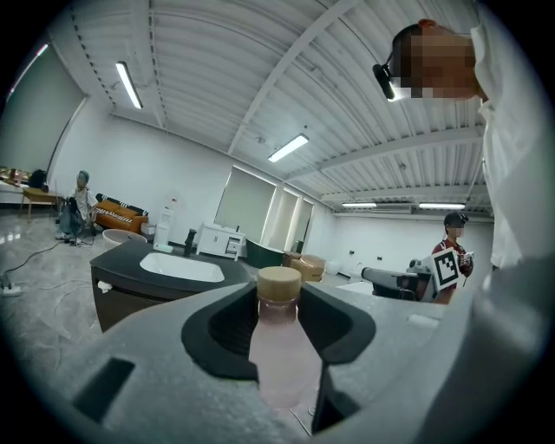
From the lens, the point at (266, 264) is about 3.52 m away.
The camera's distance to the point at (175, 218) comes out to 2.81 m.
Looking at the point at (386, 235) and the point at (224, 133), what sits nearer the lens is the point at (224, 133).
Looking at the point at (395, 179) and the point at (192, 277), what sits nearer the lens is the point at (192, 277).
The camera is separated from the point at (224, 138) by 2.81 m.
The point at (175, 218) lies at a distance from the point at (192, 277) of about 2.93 m.
The segment joining the point at (395, 179) and the point at (224, 133) has a length of 4.21 m.
